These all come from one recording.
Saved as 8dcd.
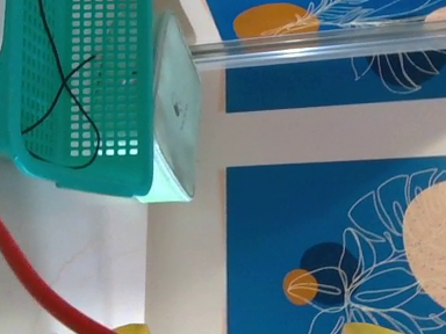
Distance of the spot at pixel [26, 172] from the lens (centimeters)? 30.8 cm
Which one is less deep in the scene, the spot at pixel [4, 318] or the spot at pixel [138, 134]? The spot at pixel [4, 318]
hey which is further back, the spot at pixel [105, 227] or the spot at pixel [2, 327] The spot at pixel [105, 227]
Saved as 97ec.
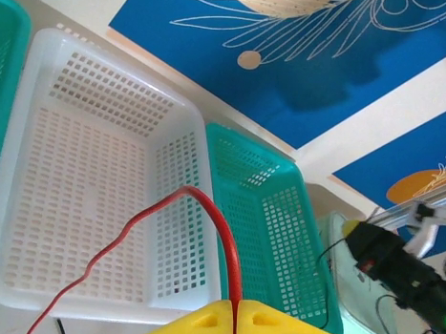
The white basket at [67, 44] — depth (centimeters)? 48.7 cm
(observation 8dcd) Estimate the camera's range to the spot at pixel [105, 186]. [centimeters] 42.3 cm
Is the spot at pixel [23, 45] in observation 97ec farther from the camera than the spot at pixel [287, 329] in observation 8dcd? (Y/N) N
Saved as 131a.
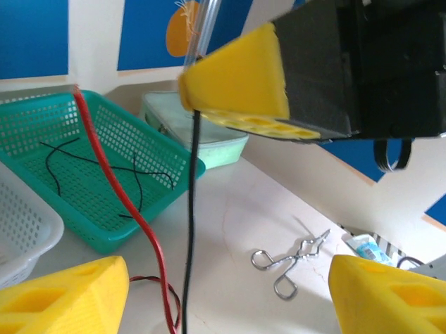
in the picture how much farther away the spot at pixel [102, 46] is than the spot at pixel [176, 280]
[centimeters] 17.0 cm
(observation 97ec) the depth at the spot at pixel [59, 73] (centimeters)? 51.4 cm
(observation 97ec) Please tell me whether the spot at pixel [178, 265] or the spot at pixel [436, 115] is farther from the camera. The spot at pixel [436, 115]
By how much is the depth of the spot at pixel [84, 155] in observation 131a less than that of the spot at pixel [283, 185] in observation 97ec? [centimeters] 16.0 cm
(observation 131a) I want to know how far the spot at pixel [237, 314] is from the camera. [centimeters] 45.0 cm
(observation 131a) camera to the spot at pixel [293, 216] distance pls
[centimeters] 69.0 cm
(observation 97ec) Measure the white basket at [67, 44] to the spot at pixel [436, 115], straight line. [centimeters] 63.3 cm
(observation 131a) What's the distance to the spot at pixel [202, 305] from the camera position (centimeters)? 44.1 cm
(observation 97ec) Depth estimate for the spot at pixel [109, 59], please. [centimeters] 52.4 cm
